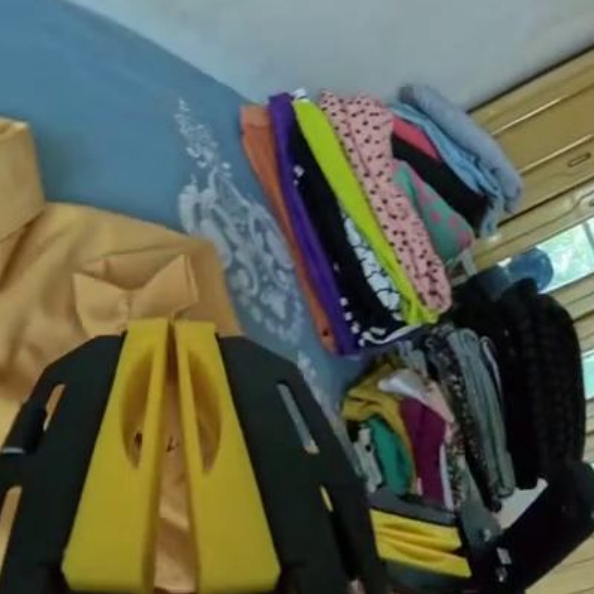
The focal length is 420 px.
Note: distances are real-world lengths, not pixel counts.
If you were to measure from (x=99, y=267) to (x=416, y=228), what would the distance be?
0.519 metres

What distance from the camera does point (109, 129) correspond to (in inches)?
14.67

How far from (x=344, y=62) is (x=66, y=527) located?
102.6 centimetres

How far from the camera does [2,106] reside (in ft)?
0.841

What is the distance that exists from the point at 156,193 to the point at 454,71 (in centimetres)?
110.5

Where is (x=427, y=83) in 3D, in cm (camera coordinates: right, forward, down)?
(39.9, 113.6, -60.1)

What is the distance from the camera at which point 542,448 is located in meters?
0.799

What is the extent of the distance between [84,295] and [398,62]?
1.027m

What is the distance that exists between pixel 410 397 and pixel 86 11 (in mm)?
686

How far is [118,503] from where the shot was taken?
0.064 meters

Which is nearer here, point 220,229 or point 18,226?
point 18,226

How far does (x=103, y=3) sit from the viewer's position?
1.539 ft

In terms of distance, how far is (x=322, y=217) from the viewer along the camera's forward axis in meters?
0.603

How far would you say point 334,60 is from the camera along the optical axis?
87.4cm

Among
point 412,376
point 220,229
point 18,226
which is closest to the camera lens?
point 18,226

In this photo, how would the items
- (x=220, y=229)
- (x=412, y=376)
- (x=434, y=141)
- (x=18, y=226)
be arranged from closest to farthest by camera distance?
(x=18, y=226)
(x=220, y=229)
(x=412, y=376)
(x=434, y=141)

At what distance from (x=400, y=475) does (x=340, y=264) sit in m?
0.302

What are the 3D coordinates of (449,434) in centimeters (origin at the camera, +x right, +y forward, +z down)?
(22.4, 57.5, 18.5)

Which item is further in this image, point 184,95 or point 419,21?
point 419,21

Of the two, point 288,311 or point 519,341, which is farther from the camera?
point 519,341

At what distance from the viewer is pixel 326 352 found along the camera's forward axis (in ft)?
2.009

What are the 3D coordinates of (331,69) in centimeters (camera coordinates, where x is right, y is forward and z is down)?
(10.2, 90.0, -50.8)

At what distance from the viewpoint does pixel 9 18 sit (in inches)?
11.80
